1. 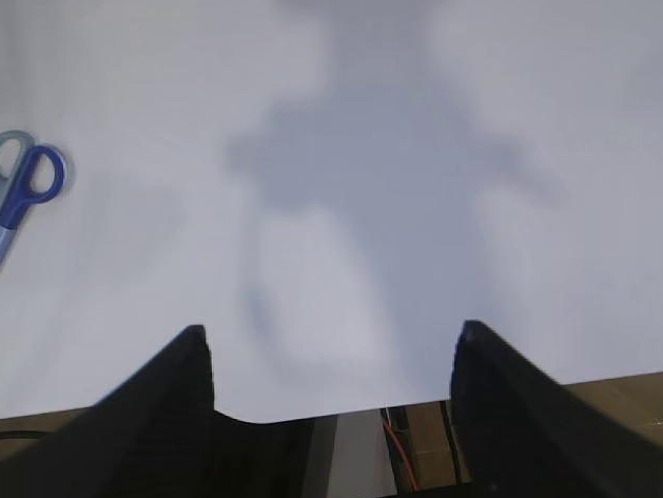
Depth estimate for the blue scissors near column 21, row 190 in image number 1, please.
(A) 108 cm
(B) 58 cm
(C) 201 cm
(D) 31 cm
(D) 31 cm
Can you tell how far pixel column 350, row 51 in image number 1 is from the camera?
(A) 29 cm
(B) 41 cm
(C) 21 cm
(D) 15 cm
(A) 29 cm
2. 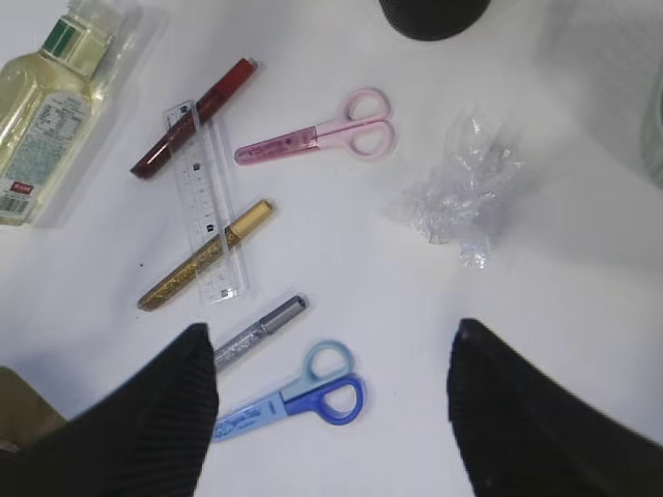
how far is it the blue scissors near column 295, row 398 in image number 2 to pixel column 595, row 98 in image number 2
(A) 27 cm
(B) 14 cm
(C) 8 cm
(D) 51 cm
(A) 27 cm
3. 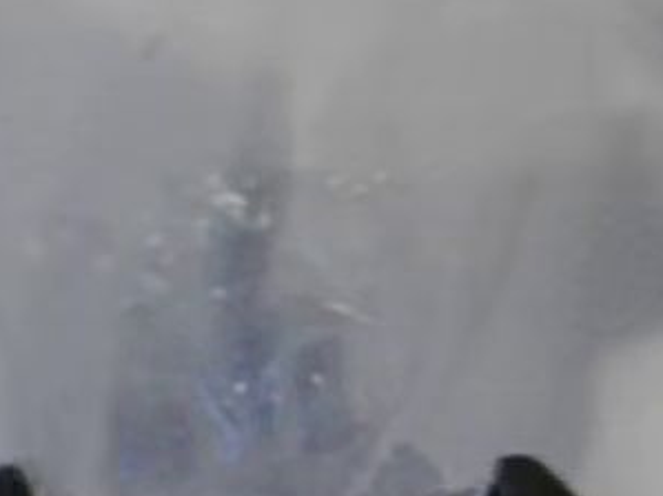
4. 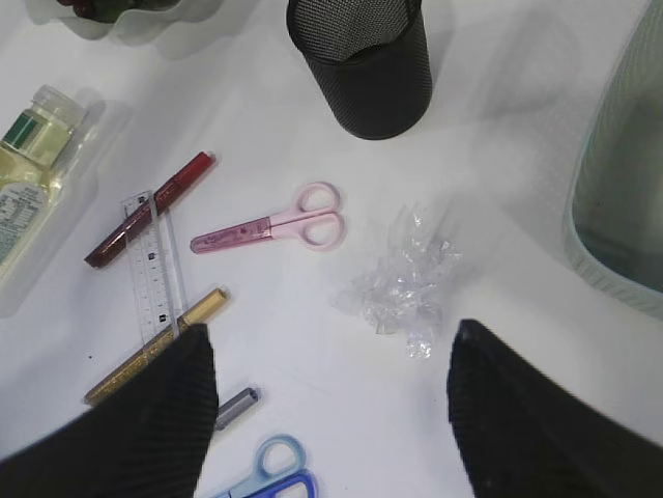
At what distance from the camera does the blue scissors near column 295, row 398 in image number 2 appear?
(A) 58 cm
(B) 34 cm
(B) 34 cm
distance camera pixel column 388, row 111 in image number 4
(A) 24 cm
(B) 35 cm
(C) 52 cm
(B) 35 cm
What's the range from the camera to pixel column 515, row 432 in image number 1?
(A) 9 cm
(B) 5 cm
(A) 9 cm
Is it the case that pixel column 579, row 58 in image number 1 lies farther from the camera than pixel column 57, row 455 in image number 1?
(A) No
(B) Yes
(B) Yes
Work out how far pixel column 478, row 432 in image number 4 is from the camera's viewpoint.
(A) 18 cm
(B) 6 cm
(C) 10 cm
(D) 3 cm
(C) 10 cm
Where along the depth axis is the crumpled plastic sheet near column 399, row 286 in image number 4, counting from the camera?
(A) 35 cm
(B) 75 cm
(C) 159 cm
(A) 35 cm
